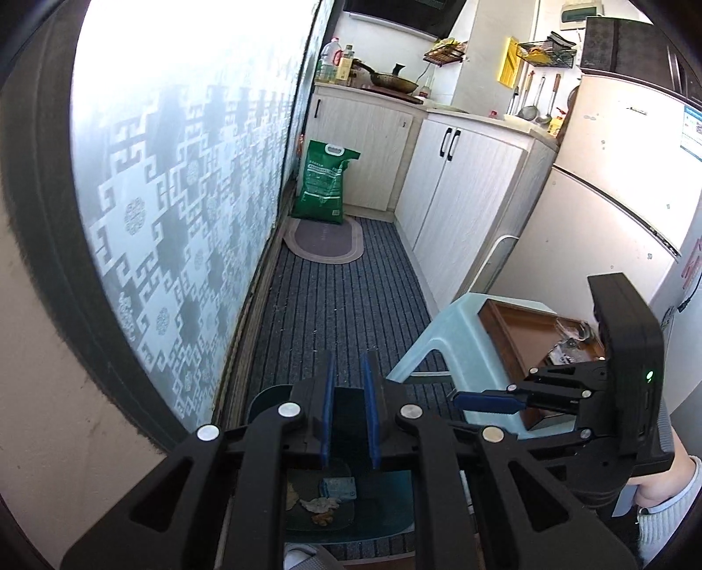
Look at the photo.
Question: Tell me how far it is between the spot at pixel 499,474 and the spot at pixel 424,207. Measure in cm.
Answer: 118.7 centimetres

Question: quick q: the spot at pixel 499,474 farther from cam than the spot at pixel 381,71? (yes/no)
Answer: No

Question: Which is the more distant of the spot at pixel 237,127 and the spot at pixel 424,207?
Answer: The spot at pixel 424,207

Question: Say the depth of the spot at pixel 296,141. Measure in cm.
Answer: 130.3 centimetres

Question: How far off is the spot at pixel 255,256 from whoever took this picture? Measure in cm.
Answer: 72.9 centimetres

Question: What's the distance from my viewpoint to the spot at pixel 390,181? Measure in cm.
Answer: 141.7 centimetres

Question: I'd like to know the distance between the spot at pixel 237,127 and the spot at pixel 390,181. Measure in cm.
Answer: 121.2 centimetres

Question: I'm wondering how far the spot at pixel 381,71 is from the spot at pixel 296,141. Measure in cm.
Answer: 77.5 centimetres

